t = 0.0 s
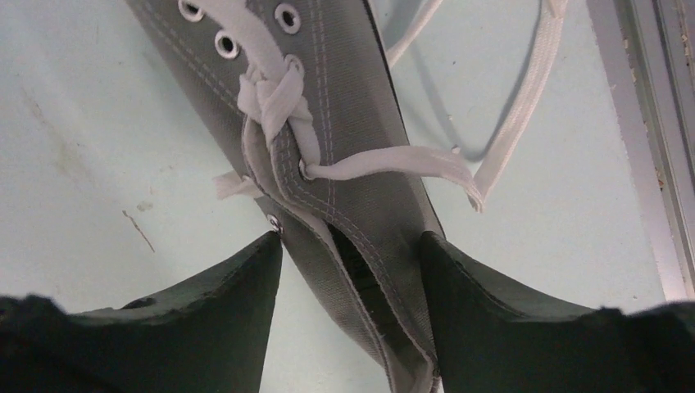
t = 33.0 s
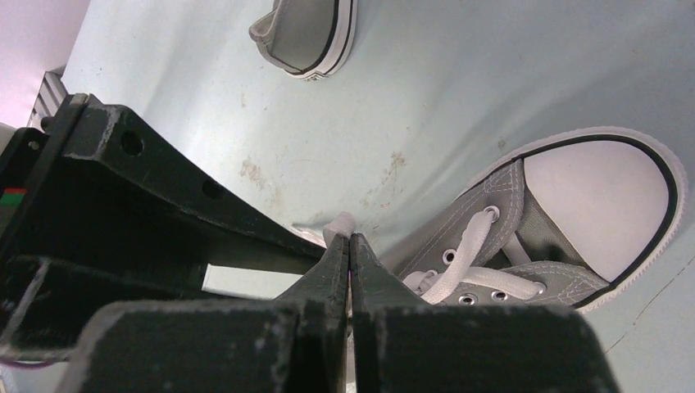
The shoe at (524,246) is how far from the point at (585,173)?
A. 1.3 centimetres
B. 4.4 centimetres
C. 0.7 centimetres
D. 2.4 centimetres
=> B
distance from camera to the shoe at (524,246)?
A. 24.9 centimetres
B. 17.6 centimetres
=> B
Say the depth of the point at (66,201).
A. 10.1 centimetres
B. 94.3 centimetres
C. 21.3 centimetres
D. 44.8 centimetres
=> A
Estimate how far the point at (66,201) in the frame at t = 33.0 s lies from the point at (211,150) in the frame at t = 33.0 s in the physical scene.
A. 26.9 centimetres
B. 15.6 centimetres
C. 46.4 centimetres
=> A
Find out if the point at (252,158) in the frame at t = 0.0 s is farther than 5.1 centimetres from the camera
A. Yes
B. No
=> A
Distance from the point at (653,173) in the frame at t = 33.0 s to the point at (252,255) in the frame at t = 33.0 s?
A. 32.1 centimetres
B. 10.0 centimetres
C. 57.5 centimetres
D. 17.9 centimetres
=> D
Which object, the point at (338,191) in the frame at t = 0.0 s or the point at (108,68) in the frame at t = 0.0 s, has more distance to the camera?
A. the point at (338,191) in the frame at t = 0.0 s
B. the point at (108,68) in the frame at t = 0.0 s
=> B
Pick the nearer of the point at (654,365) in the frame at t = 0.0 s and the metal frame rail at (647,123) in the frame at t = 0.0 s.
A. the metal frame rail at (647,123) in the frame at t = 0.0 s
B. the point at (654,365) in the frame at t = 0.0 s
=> B
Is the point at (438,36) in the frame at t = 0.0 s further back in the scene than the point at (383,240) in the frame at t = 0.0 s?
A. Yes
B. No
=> A
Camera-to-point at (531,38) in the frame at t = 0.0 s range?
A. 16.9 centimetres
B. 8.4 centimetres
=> A
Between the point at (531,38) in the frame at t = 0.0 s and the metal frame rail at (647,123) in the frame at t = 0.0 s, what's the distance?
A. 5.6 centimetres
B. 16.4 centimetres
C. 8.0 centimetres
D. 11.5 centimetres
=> C
